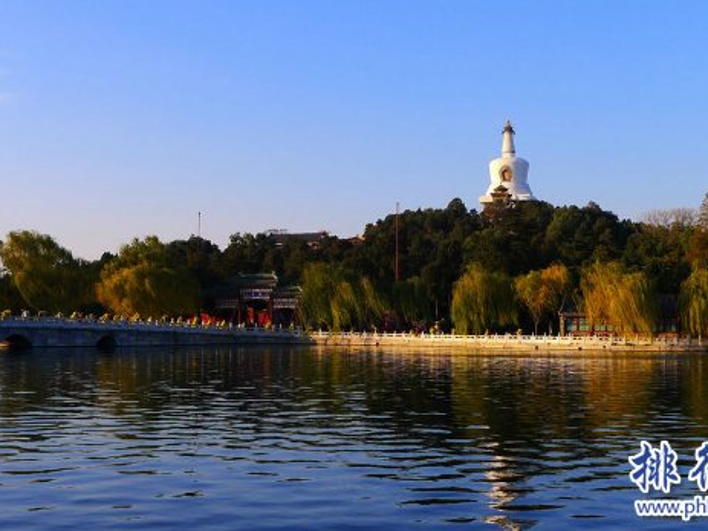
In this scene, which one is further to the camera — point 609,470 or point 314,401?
point 314,401

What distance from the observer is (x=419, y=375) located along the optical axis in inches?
1588

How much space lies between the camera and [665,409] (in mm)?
26657

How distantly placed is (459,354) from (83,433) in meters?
40.9

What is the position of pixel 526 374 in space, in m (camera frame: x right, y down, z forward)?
(7.31, 4.59, 40.94)

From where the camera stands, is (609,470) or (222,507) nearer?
(222,507)

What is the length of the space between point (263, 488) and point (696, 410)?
15.6 m

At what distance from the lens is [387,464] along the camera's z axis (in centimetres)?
1727

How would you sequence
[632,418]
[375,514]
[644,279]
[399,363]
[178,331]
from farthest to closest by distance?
[178,331]
[644,279]
[399,363]
[632,418]
[375,514]

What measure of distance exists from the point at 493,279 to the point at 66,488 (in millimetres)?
58770

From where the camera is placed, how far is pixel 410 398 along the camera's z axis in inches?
1175

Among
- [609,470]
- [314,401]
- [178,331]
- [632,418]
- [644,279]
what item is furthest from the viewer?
[178,331]

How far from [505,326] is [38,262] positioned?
36048 mm

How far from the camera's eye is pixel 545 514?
13280 millimetres

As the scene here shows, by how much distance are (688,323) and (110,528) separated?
53.1 m

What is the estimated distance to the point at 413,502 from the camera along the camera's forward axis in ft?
45.9

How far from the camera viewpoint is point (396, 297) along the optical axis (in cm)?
7949

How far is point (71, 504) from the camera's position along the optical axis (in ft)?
45.1

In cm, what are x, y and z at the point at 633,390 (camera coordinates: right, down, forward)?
(941, 422, 3265)

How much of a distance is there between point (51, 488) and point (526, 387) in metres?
21.8

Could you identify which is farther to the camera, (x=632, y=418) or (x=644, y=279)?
(x=644, y=279)

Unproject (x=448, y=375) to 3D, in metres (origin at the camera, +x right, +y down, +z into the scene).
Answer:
(3.95, 4.59, 40.27)

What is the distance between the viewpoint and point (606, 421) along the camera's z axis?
2372cm
